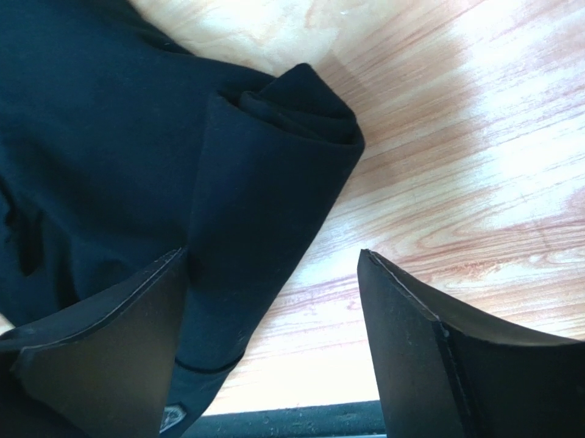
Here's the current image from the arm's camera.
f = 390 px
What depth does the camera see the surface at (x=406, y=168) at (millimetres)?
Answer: 160 millimetres
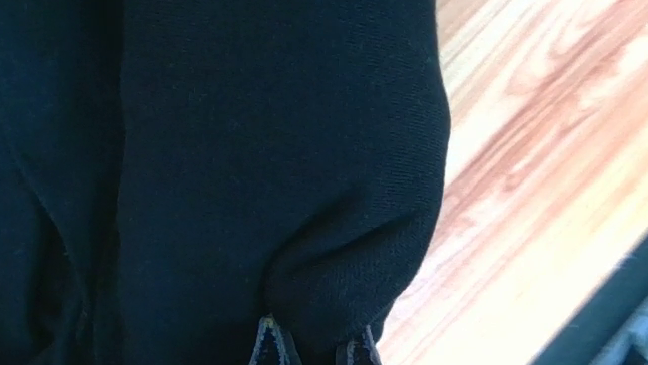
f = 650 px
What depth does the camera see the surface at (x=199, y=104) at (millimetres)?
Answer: 136 millimetres
